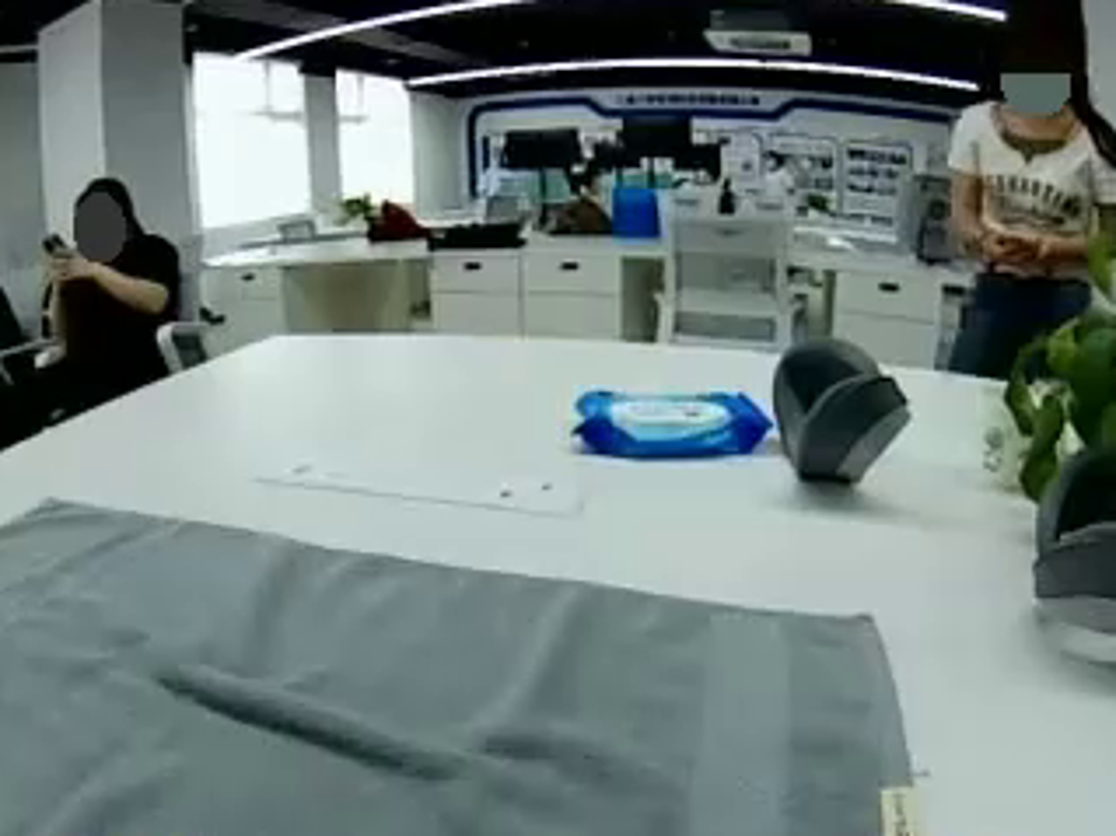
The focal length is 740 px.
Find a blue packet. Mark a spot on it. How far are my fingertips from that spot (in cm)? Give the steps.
Where the fingertips would meet: at (570, 832), depth ≈ 12.8 cm
Blue packet: at (631, 428), depth ≈ 64.5 cm
Forward = object depth − fingertip depth = 64.5 − 12.8 = 51.7 cm
Right of the fingertips ≈ 9.7 cm
Down from the fingertips ≈ -14.6 cm
Distance = √(forward² + right² + down²) = √(51.7² + 9.7² + (-14.6)²) = 54.6 cm
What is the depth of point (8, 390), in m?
1.940
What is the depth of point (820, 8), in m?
4.381
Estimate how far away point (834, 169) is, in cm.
528.8
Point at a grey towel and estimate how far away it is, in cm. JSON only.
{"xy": [530, 834], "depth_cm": 27.4}
